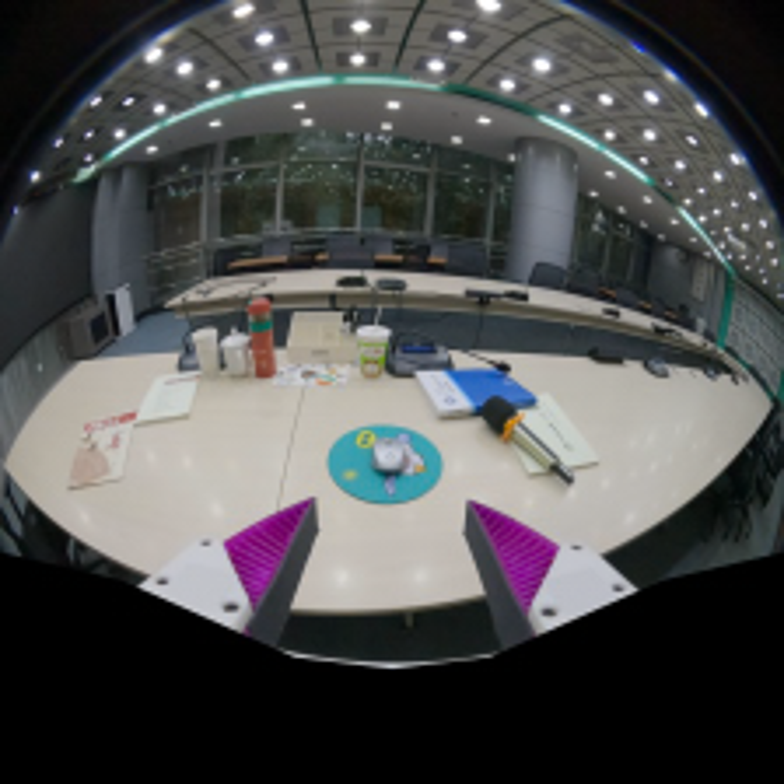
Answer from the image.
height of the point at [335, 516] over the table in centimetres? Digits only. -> 0.0
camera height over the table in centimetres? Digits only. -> 41.6
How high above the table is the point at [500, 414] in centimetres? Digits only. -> 5.9
